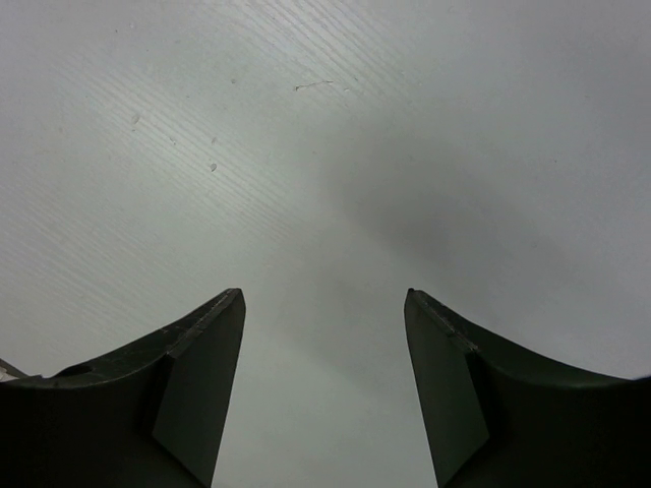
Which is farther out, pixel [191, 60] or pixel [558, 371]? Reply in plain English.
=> Measured from the camera, the farther of pixel [191, 60] and pixel [558, 371] is pixel [191, 60].
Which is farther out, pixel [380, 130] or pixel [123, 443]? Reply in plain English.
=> Measured from the camera, the farther of pixel [380, 130] and pixel [123, 443] is pixel [380, 130].
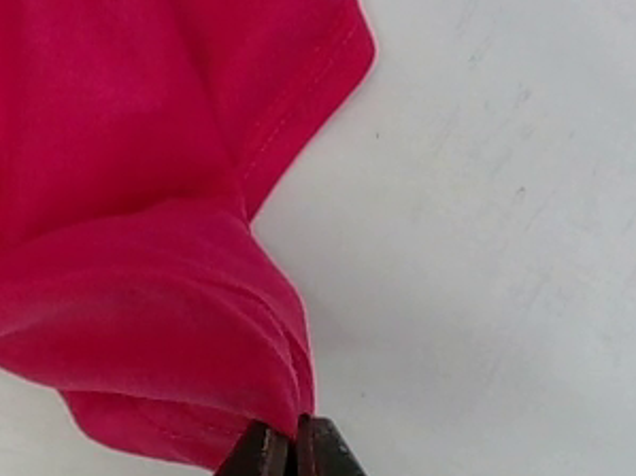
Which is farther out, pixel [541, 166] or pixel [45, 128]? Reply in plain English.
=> Measured from the camera, the farther of pixel [541, 166] and pixel [45, 128] is pixel [541, 166].
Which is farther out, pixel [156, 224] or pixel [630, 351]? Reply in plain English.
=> Measured from the camera, the farther of pixel [156, 224] and pixel [630, 351] is pixel [630, 351].
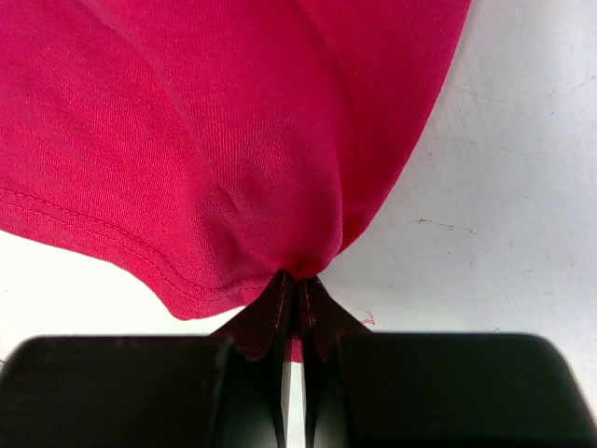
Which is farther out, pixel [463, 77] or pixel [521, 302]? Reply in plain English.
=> Measured from the camera, the farther of pixel [463, 77] and pixel [521, 302] is pixel [521, 302].
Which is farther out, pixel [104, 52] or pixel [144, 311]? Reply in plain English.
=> Measured from the camera, the farther of pixel [104, 52] and pixel [144, 311] is pixel [144, 311].
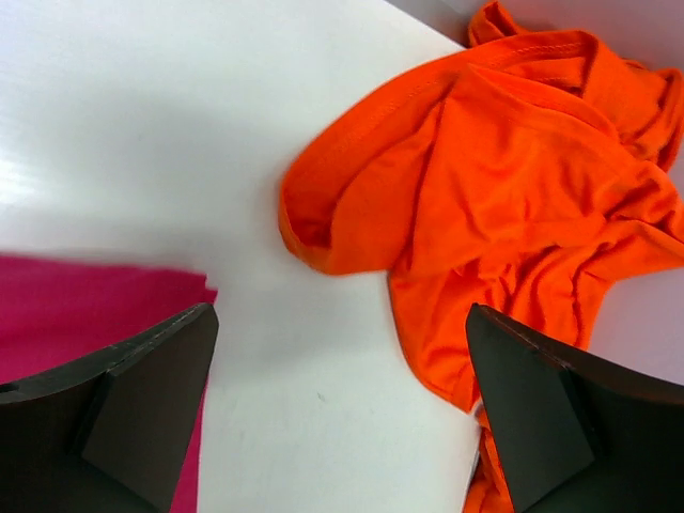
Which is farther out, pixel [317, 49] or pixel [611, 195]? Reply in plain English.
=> Measured from the camera, the farther of pixel [317, 49] and pixel [611, 195] is pixel [611, 195].
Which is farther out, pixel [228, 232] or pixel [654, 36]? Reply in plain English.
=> Measured from the camera, the farther of pixel [228, 232] and pixel [654, 36] is pixel [654, 36].
